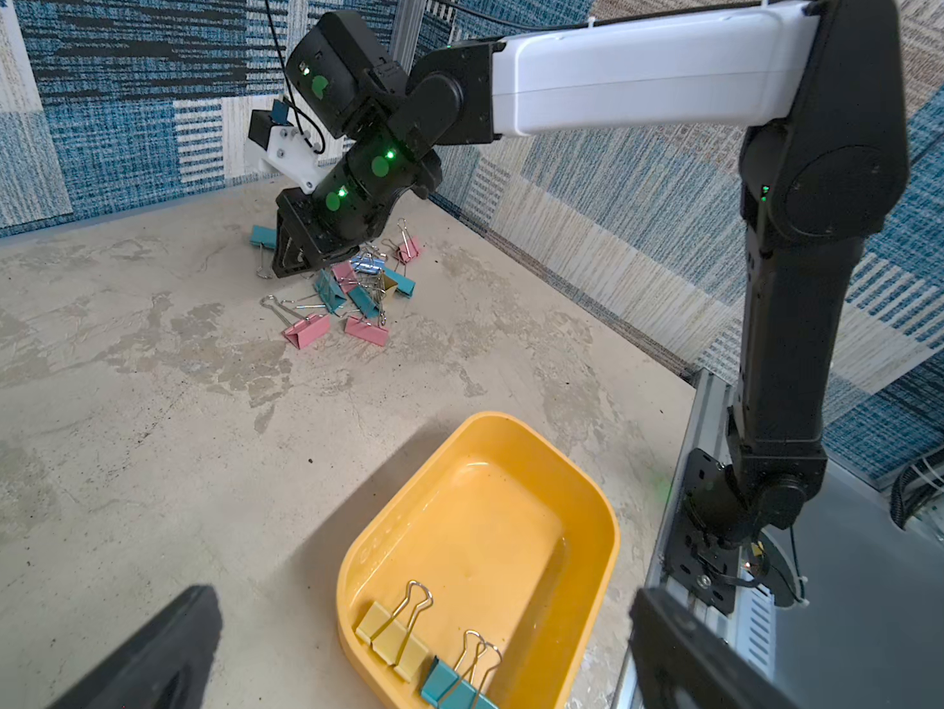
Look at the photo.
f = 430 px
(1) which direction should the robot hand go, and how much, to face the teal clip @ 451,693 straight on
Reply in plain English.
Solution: Slide 1.6 cm right and 23.9 cm down.
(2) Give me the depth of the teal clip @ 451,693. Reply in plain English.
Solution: Maybe 29.9 cm.
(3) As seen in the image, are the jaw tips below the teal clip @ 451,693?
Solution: No.
